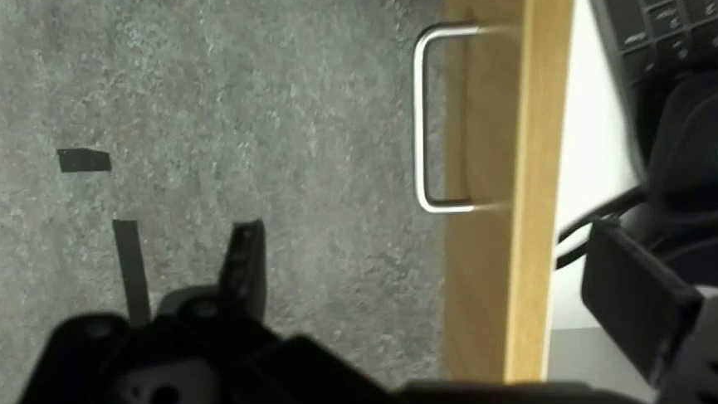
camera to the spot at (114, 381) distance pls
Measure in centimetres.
~9.5 centimetres.
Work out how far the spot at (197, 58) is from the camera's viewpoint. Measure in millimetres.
~1064 millimetres.
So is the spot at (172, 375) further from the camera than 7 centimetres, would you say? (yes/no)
Yes.
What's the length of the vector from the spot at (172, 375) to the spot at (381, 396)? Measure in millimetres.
~45 millimetres.
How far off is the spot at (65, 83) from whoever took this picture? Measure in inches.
~42.1 inches.
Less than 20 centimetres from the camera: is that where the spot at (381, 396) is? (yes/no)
Yes.
